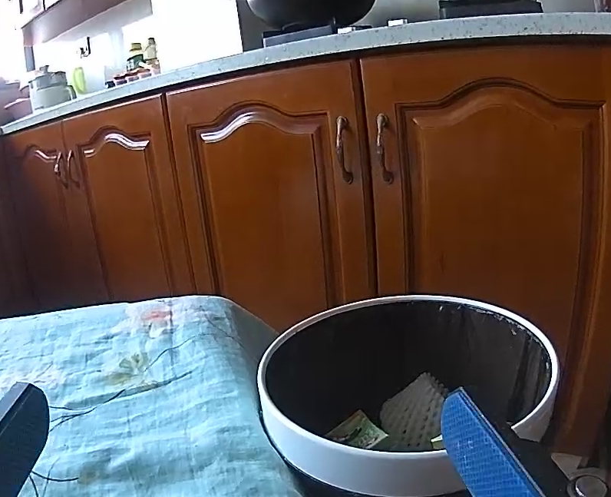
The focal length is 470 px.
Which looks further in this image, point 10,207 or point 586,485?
point 10,207

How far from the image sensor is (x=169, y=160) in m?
0.987

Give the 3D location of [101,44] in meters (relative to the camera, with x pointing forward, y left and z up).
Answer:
(1.747, 0.845, 0.881)

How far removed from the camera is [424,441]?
347mm

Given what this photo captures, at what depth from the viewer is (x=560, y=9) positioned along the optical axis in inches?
37.58

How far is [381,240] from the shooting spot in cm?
79.2

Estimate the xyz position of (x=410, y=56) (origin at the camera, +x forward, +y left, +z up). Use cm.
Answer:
(66.6, -16.5, 28.8)

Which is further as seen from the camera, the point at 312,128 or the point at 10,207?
the point at 10,207

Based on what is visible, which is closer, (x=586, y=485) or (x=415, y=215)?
(x=586, y=485)

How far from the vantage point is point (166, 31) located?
4.120ft

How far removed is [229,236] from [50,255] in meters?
0.812

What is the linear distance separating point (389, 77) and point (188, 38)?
30.44 inches

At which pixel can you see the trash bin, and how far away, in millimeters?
(409, 465), 207 millimeters

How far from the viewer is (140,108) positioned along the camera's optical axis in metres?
0.987

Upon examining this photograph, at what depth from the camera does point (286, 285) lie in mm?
928

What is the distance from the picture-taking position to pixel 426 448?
1.133ft

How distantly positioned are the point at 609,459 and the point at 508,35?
0.759 metres

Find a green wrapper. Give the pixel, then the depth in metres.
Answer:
(357, 428), 0.322 metres

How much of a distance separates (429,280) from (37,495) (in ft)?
2.197
